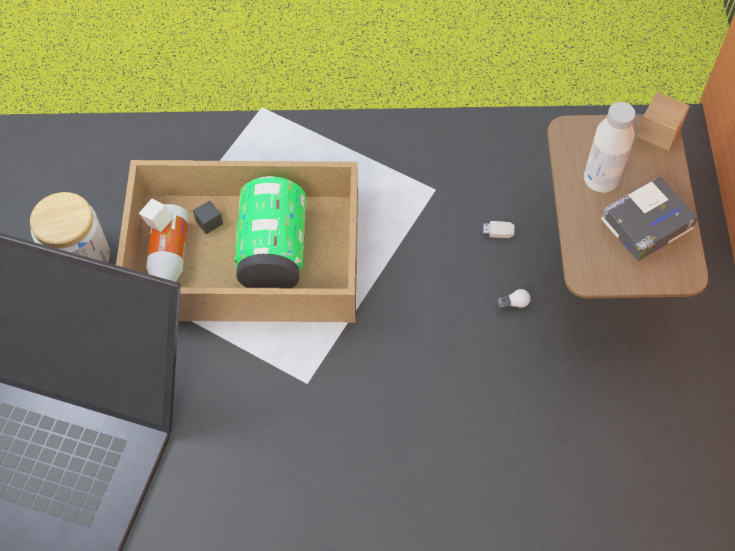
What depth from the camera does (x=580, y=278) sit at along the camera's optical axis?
52.41 inches

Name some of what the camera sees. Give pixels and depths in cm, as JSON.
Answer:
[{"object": "jar", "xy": [69, 226], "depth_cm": 140.2}, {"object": "block", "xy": [207, 217], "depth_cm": 149.4}]

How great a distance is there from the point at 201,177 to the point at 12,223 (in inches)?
10.56

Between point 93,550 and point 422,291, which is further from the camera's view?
point 422,291

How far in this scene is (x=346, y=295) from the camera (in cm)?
138.7

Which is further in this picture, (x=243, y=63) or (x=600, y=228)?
(x=243, y=63)

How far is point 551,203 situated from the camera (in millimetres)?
1538

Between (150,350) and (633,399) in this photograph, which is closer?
(150,350)

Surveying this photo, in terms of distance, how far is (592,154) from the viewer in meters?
1.35

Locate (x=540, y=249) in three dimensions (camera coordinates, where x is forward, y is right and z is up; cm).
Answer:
(150.3, 23.2, 3.5)

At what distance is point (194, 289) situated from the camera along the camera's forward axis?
1.39 meters

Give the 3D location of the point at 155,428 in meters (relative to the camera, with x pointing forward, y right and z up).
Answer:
(1.366, -0.258, -0.187)

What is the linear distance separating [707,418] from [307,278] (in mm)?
536

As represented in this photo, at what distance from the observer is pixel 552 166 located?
1.41m

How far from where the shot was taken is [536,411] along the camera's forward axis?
4.555 feet

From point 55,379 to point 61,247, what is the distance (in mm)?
164

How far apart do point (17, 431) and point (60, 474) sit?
3.17 inches

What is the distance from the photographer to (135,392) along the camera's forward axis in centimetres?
134.4
